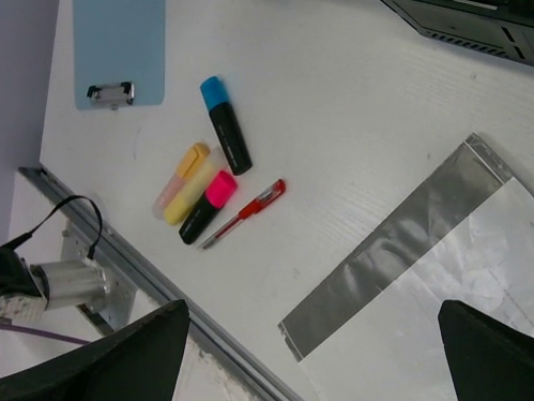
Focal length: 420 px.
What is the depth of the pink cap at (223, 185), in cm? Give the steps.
True size ≈ 3.6 cm
Endpoints: (210, 202), (231, 176)
Size in pixels = √((231 − 210)² + (202 − 176)²) = 33 px
Depth = focal length × true size / size in pixels = 420 × 3.6 / 33 = 45.8 cm
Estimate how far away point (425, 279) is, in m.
0.33
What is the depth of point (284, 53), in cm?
39.8
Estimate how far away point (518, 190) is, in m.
0.28
